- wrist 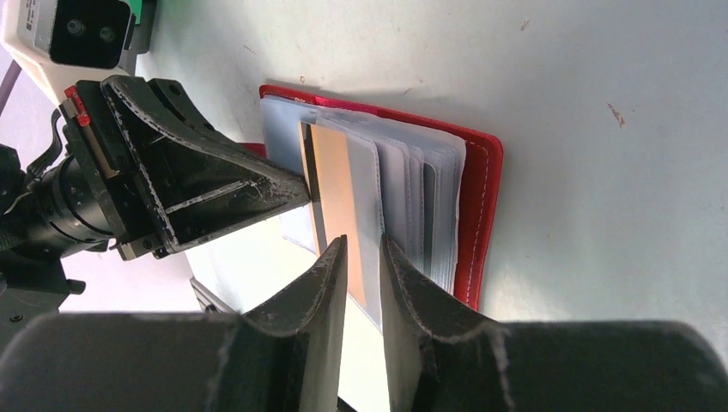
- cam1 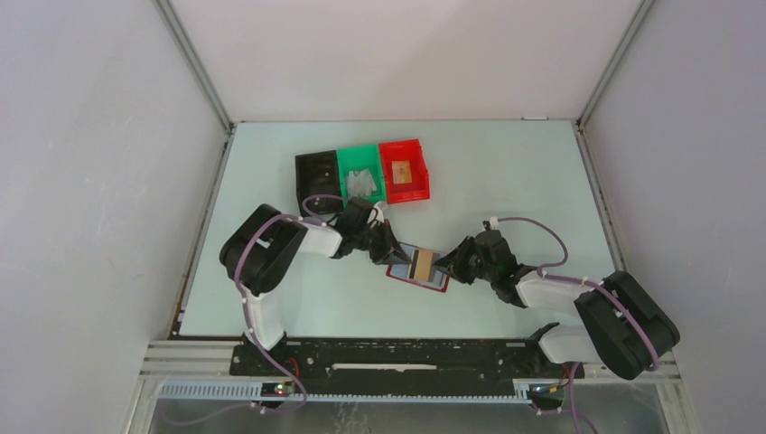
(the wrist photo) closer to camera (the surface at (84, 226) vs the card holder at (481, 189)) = card holder at (481, 189)
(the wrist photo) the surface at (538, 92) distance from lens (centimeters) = 10.2
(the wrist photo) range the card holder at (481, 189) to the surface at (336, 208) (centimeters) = 7.6
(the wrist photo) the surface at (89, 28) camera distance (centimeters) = 20.3
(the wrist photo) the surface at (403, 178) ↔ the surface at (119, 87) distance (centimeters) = 16.0
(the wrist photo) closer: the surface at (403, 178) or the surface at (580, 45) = surface at (580, 45)
